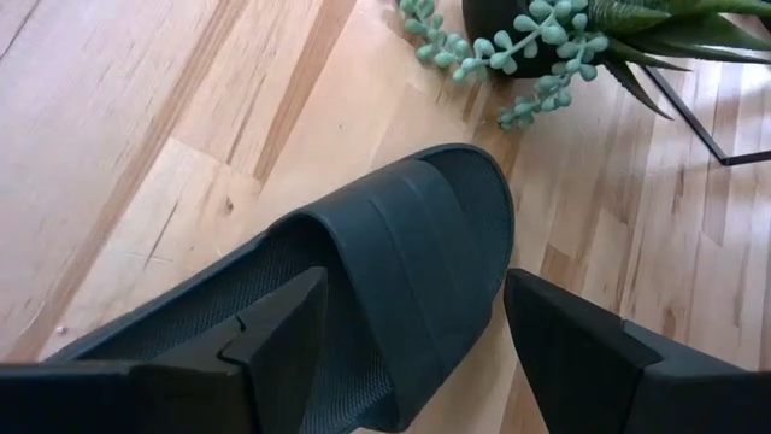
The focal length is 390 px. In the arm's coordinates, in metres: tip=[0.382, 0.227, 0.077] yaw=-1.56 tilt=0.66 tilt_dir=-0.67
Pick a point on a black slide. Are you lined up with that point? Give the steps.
Black slide: at (398, 261)
Where the gripper would land if lowered straight down: (368, 285)
Offset right in the picture ≈ 0.013 m
Offset up in the picture ≈ 0.009 m
Picture right, in the arm's axes = (cos(yaw), sin(yaw)) = (cos(-1.56), sin(-1.56)) = (0.011, -1.000)
Picture up, in the arm's axes = (-sin(yaw), cos(yaw)) = (1.000, 0.011)
Move = offset right × picture right + offset up × picture up = 0.013 × (0.011, -1.000) + 0.009 × (1.000, 0.011) = (0.009, -0.013) m
Target = tip + move = (0.382, 0.227) + (0.009, -0.013) = (0.391, 0.214) m
Distance to move = √(0.009² + (-0.013)²) = 0.016 m
Lined up (within 0.02 m)? 0.016 < 0.02, so yes
